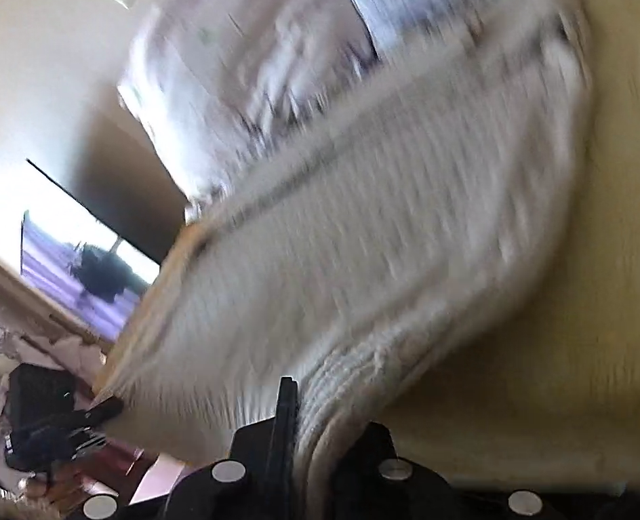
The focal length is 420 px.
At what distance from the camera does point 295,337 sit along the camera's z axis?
0.226 metres

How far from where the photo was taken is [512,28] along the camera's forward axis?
0.823ft

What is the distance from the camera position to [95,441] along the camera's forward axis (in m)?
0.339

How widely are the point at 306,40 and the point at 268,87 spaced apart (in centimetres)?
9.3

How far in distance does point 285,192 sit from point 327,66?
198 millimetres

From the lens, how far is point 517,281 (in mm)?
130

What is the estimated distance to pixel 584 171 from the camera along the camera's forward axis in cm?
14.0

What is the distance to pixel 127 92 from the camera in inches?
28.01

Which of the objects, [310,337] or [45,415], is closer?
[310,337]

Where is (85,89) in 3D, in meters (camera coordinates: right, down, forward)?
(-0.577, -0.434, 0.858)

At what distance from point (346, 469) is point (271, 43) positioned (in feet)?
1.846

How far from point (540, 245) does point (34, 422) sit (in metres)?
0.468

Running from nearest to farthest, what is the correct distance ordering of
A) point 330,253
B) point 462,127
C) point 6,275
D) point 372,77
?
point 462,127
point 330,253
point 372,77
point 6,275

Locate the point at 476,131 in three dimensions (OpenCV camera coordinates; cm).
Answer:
(8.7, -7.2, 21.3)

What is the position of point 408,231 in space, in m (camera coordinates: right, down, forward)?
(0.044, -0.014, 0.205)

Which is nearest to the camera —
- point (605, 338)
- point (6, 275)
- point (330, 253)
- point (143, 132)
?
point (605, 338)

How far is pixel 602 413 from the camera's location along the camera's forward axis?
9.4 cm

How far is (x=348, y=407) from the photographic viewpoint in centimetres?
9.0

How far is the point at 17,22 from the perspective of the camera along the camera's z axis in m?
0.709

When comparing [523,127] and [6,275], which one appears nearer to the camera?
[523,127]

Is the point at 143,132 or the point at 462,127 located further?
the point at 143,132

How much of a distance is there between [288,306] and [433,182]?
0.115 meters

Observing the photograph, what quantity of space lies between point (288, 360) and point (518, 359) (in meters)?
0.126
